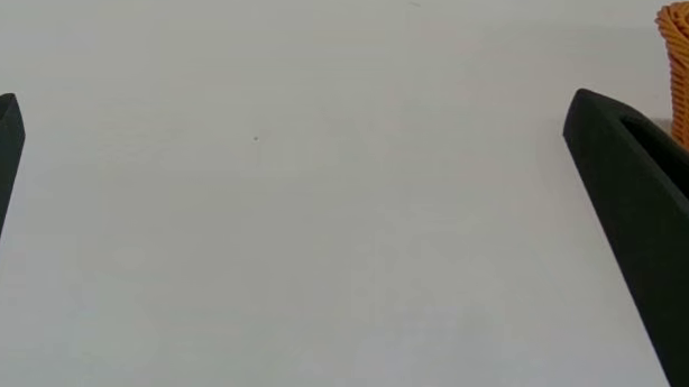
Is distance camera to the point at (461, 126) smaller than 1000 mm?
yes
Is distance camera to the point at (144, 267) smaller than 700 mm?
yes
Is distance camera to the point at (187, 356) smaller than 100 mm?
no
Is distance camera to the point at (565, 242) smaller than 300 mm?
no
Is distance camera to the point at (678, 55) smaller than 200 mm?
no
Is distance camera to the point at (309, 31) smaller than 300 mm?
no
